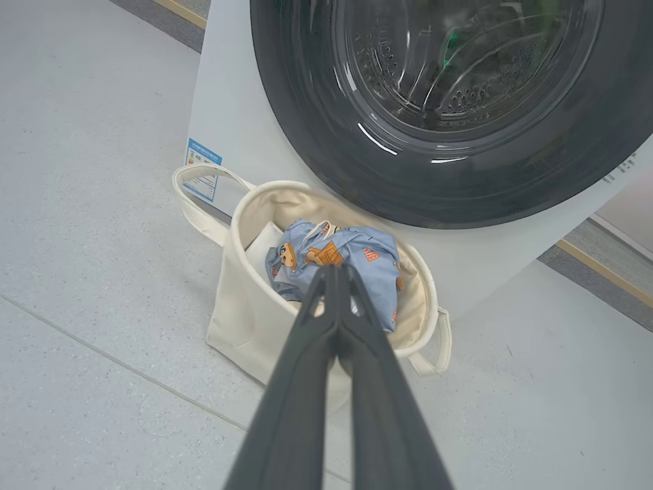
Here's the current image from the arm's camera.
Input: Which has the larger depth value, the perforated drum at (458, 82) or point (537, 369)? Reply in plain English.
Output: Point (537, 369) is farther.
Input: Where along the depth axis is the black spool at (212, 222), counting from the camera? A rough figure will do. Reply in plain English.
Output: I can't find the black spool in this picture.
